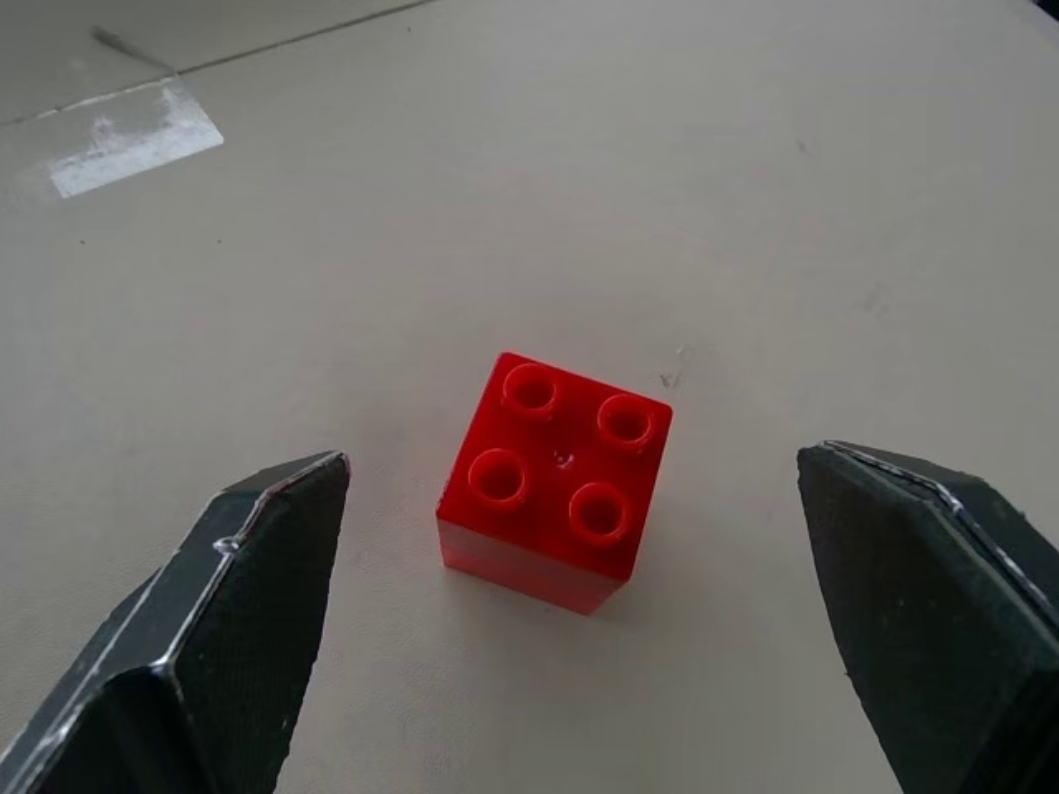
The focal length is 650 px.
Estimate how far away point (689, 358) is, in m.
0.149
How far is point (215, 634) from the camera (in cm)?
6.1
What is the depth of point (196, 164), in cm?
15.9
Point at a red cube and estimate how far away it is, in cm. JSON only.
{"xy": [558, 480], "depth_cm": 10.0}
